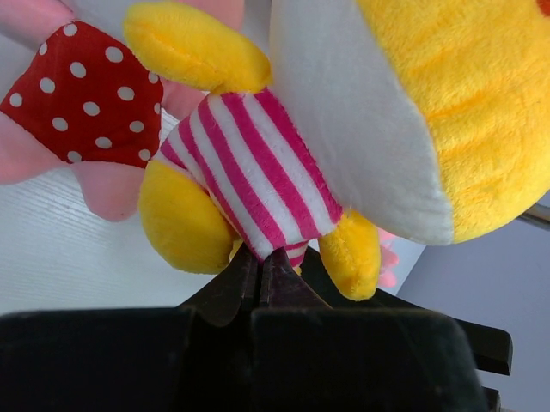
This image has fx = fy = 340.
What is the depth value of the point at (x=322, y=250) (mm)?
143 millimeters
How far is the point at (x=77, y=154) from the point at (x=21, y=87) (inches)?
1.7 inches
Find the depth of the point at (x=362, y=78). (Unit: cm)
8.8 centimeters
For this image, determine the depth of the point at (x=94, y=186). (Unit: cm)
18.4 centimeters
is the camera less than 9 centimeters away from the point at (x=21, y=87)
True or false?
false
